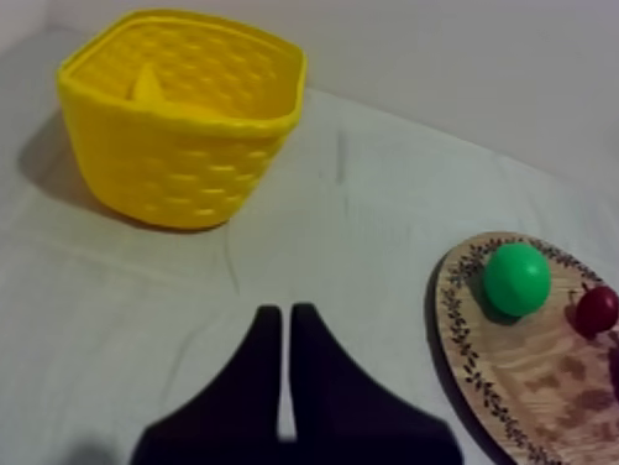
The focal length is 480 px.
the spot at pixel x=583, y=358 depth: 42.4 cm.
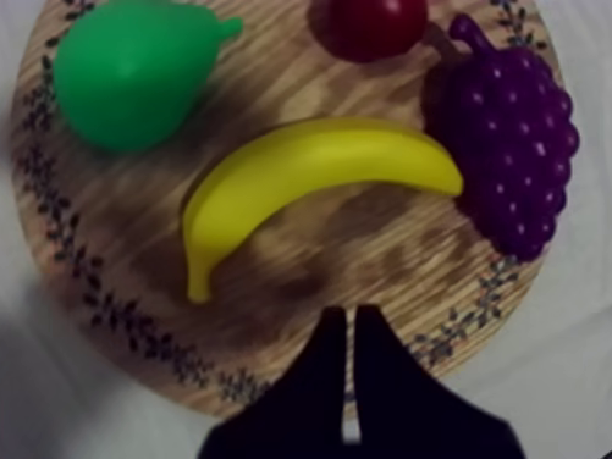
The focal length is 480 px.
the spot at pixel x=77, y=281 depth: 23.1 cm.
